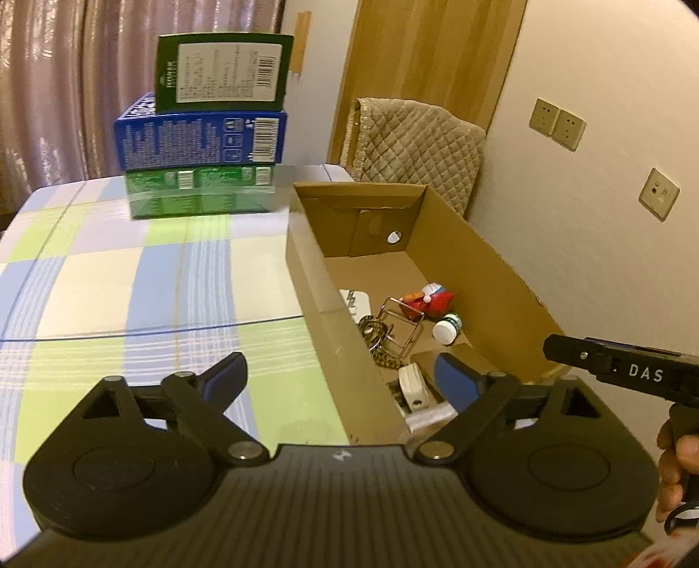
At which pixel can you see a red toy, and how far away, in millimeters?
[430, 298], 416 millimeters

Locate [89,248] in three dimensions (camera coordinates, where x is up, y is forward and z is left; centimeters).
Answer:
(4.9, 41.8, 41.6)

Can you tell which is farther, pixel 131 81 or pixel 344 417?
pixel 131 81

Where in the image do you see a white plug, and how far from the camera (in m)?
[357,299], 0.408 m

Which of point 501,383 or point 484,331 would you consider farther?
point 484,331

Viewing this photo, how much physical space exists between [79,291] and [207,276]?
0.663 ft

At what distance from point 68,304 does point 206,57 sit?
399 millimetres

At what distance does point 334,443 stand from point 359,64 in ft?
2.379

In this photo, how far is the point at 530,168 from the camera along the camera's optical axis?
76.6cm

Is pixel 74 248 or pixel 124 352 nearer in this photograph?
pixel 124 352

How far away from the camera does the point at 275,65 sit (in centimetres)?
40.0

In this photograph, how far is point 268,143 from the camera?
1.583 feet

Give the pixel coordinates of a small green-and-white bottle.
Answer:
(447, 327)

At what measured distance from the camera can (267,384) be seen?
332 millimetres

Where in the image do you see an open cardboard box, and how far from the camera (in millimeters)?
(493,266), 369 millimeters

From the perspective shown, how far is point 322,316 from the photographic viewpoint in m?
0.324

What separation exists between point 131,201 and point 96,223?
0.091m

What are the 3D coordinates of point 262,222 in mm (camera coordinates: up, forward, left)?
(96, 550, 139)

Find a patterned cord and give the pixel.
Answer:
(377, 344)

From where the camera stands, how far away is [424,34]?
607 millimetres

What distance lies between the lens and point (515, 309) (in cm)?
34.0

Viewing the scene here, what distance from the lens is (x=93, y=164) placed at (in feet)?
3.624
